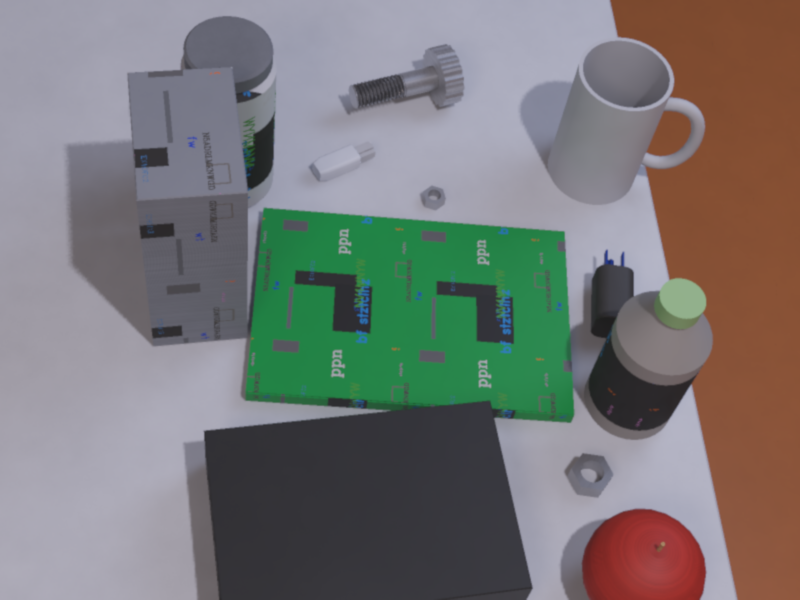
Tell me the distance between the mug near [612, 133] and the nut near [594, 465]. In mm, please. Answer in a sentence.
The distance from the mug near [612, 133] to the nut near [594, 465] is 244 millimeters.
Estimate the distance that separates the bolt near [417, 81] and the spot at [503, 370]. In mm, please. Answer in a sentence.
The segment joining the bolt near [417, 81] and the spot at [503, 370] has a length of 257 millimeters.
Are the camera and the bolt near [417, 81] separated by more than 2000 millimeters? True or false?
false
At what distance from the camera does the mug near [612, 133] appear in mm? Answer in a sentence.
The mug near [612, 133] sits 955 millimeters from the camera.
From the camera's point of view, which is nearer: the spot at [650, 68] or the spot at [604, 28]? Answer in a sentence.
Between the spot at [650, 68] and the spot at [604, 28], the lens is nearest to the spot at [650, 68].
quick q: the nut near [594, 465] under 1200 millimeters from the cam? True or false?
true
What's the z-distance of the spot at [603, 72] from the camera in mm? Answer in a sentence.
The spot at [603, 72] has a depth from the camera of 997 millimeters.
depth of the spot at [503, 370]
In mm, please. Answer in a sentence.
From the viewpoint of this photo, the spot at [503, 370] is 928 millimeters away.
